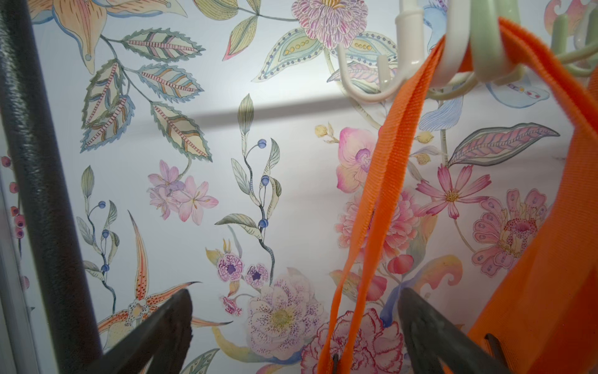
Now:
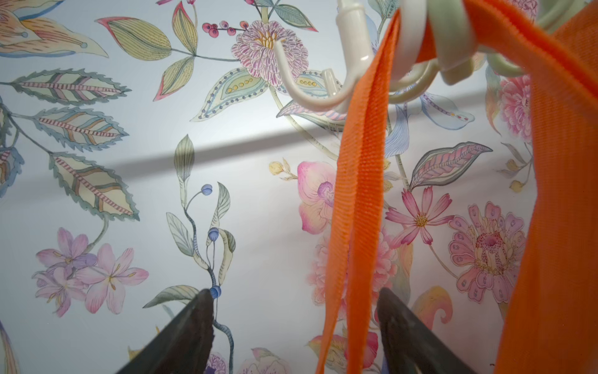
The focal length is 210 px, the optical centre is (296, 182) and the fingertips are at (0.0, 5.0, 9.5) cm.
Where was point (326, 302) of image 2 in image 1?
[349, 249]
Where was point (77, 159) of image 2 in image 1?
[168, 108]
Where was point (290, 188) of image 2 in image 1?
[331, 150]
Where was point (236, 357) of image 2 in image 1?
[275, 270]
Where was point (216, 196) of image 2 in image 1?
[269, 150]
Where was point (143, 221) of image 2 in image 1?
[214, 162]
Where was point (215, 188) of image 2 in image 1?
[269, 143]
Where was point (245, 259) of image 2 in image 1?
[288, 203]
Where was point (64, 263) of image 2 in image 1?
[164, 185]
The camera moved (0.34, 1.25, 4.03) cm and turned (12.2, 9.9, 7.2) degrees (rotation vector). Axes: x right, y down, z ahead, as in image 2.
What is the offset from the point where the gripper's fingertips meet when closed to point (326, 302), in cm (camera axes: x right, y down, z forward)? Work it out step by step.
In image 1: (349, 249)
Lens distortion: small, but non-square pixels can throw off triangulation
Estimated depth ≈ 10.9 cm
Right of the camera ≈ 1.6 cm
Down from the camera ≈ 5.9 cm
Offset = (right, down, depth) - fingertips = (1.6, 5.9, 10.9) - (0.0, 5.0, 9.5) = (1.6, 0.9, 1.4) cm
If I closed now, would that point be between the fingertips? maybe
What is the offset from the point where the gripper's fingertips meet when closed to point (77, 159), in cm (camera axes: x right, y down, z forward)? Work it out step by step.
In image 1: (168, 108)
Lens distortion: small
Corrected for the turn = (168, 108) rotated by (-12.2, -9.9, -7.2) degrees = (113, 169)
Disparity in x = 113 - 77 = 36 px
Pixels from centre = 113 - 296 = -183 px
Depth = (focal length · move right - pixels from centre · move ahead) / disparity = (210 · 0.34 - (-183) · 4.03) / 36 = (71.4 - (-737.49)) / 36 = 808.89 / 36 = 22.5 cm
Right of the camera ≈ -23.5 cm
Down from the camera ≈ -2.3 cm
Offset = (right, down, depth) - fingertips = (-23.5, -2.3, 22.5) - (0.0, 5.0, 9.5) = (-23.5, -7.3, 13.0) cm
If I closed now, would that point be between the fingertips? no
